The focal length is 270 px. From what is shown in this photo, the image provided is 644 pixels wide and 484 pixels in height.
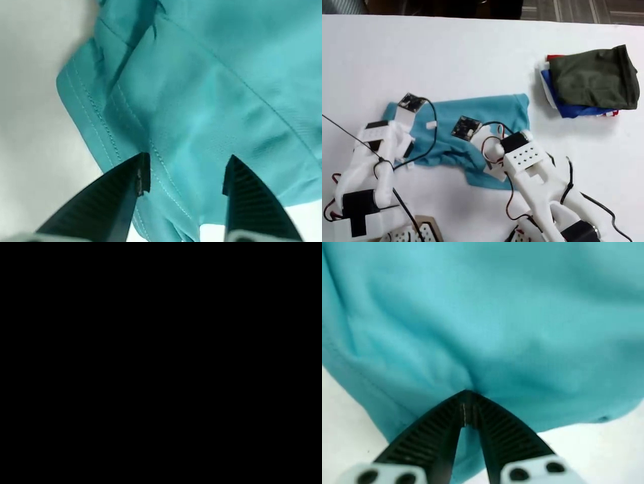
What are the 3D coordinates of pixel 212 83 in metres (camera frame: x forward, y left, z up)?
(0.139, -0.027, 0.020)

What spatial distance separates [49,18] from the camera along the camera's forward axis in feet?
0.433

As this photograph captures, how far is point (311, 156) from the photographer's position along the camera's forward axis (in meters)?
0.153

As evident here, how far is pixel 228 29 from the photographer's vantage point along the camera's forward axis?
13.2cm

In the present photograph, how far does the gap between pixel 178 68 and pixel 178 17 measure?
24mm

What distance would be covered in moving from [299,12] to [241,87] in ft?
0.146

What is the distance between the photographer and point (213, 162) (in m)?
0.154

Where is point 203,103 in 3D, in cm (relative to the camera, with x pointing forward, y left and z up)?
(14.1, -2.3, 0.9)

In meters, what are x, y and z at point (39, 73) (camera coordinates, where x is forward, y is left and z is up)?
(0.141, 0.064, 0.025)

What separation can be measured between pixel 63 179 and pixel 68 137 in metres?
0.029

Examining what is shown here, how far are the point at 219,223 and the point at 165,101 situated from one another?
0.088 metres

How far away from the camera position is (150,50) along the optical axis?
0.435 feet

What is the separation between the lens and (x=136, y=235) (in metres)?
0.179

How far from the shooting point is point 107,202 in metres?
0.097

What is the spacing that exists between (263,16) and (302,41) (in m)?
0.024

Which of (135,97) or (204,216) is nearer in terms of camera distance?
(135,97)

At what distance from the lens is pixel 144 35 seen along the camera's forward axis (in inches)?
5.19

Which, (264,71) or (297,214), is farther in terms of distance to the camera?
(297,214)

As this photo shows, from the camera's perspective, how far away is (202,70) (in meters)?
0.136

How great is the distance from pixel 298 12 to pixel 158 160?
0.102 meters

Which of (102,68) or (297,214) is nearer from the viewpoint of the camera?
(102,68)
